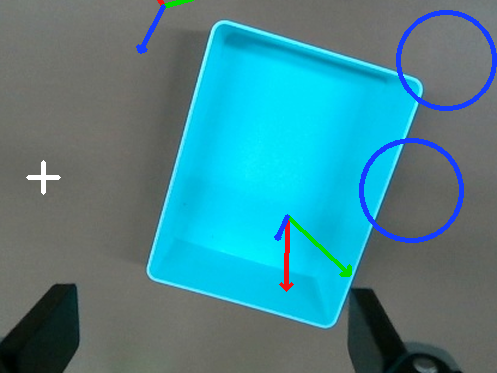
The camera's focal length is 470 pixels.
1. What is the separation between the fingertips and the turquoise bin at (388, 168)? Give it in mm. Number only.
396
